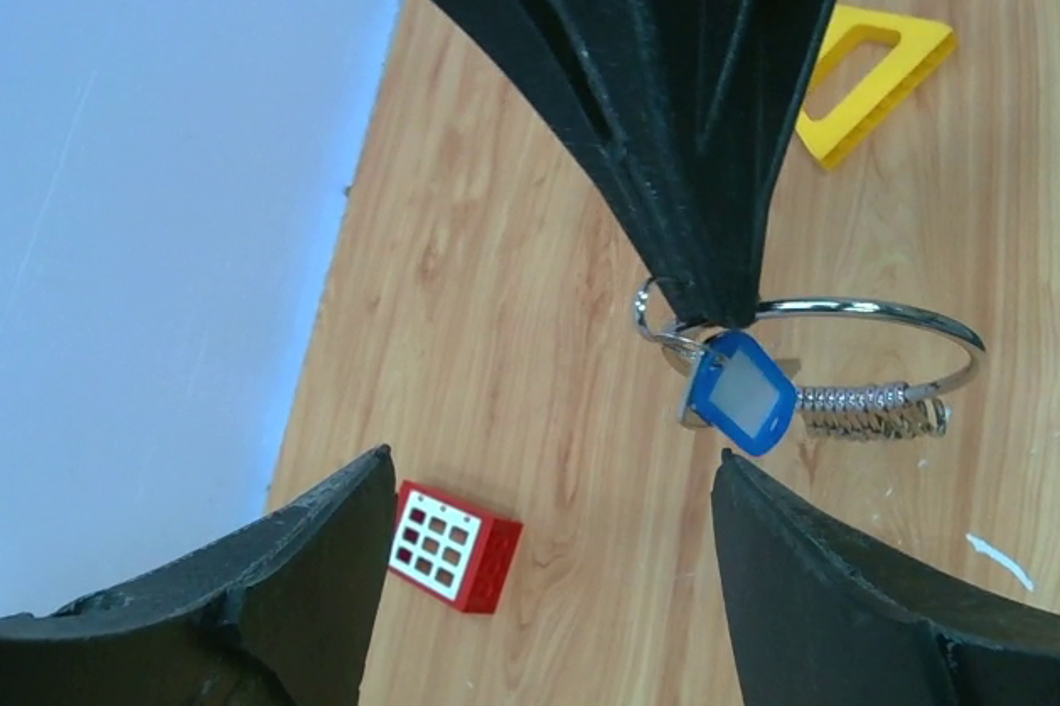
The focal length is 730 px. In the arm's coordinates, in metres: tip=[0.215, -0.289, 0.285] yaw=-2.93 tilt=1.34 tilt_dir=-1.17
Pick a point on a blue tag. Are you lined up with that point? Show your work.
Blue tag: at (738, 391)
Spot straight below the gripper: (902, 590)
Offset right in the image ≈ 0.029 m (as if seen from straight overhead; perspective puts the point's pixel left of the landing spot)
Offset up in the image ≈ 0.018 m
Image right, in the arm's axes = (cos(yaw), sin(yaw)) = (cos(-2.93), sin(-2.93)) = (-0.978, -0.210)
Image up, in the arm's axes = (-sin(yaw), cos(yaw)) = (0.210, -0.978)
Move = offset right * image right + offset up * image up = 0.029 * (-0.978, -0.210) + 0.018 * (0.210, -0.978) = (-0.025, -0.024) m
Target = tip + move = (0.215, -0.289) + (-0.025, -0.024) = (0.190, -0.313) m
Length of the move = sqrt((-0.025)^2 + (-0.024)^2) = 0.035 m
Lined up (within 0.02 m)? 0.035 >= 0.02, so no
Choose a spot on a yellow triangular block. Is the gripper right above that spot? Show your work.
Yellow triangular block: at (917, 37)
Spot straight below the gripper: (902, 590)
Offset right in the image ≈ 0.061 m
Offset up in the image ≈ 0.294 m
Image right, in the arm's axes = (cos(yaw), sin(yaw)) = (cos(-2.93), sin(-2.93)) = (-0.978, -0.210)
Image up, in the arm's axes = (-sin(yaw), cos(yaw)) = (0.210, -0.978)
Move = offset right * image right + offset up * image up = 0.061 * (-0.978, -0.210) + 0.294 * (0.210, -0.978) = (0.002, -0.300) m
Target = tip + move = (0.215, -0.289) + (0.002, -0.300) = (0.217, -0.589) m
Length of the move = sqrt(0.002^2 + (-0.300)^2) = 0.300 m
Lined up (within 0.02 m)? 0.300 >= 0.02, so no
